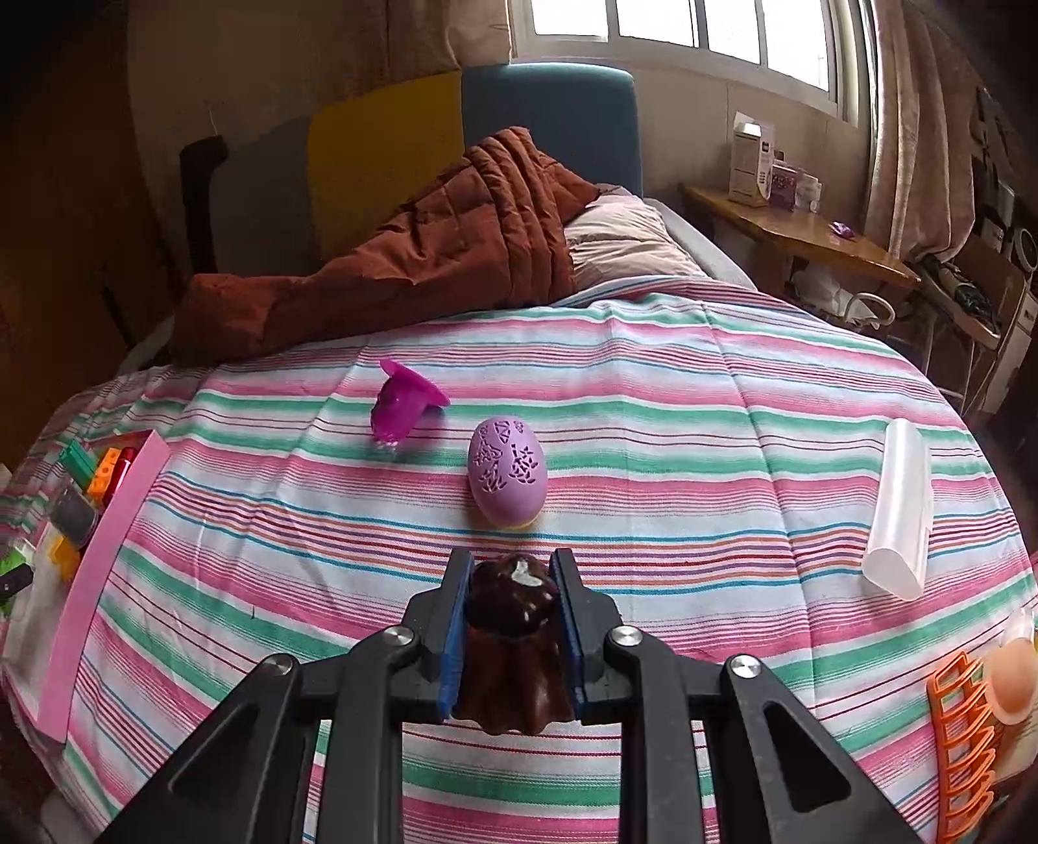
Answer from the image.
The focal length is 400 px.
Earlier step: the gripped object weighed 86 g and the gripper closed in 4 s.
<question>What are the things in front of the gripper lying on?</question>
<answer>A bed with a striped sheet</answer>
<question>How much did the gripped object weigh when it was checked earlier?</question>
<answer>The gripped object weighed 86 g.</answer>
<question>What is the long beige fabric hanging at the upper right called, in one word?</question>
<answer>Curtain</answer>
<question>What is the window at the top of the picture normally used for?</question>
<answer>It lets daylight and fresh air into the room.</answer>
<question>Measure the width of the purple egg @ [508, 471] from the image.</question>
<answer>About 4.3cm across.</answer>
